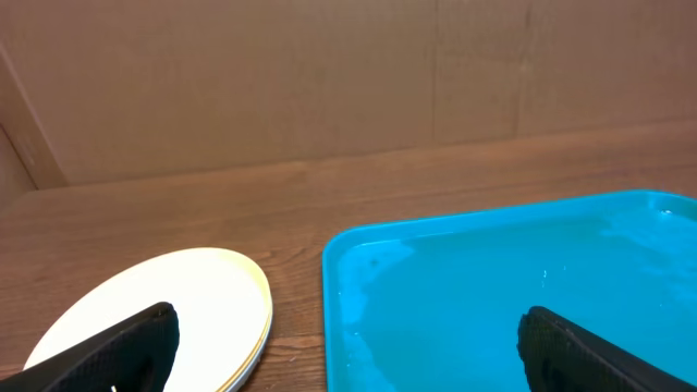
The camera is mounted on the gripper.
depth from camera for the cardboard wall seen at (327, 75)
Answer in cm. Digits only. 56.8
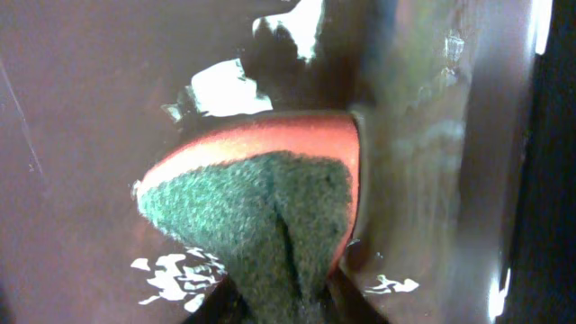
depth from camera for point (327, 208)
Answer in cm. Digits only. 6.5
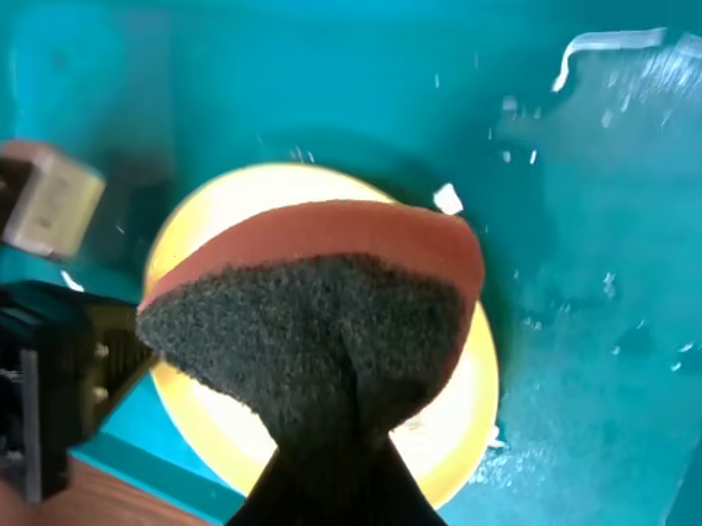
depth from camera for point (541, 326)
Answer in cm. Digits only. 20.4
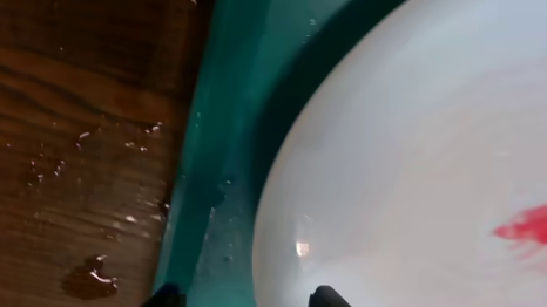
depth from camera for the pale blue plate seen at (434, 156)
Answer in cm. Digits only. 12.9
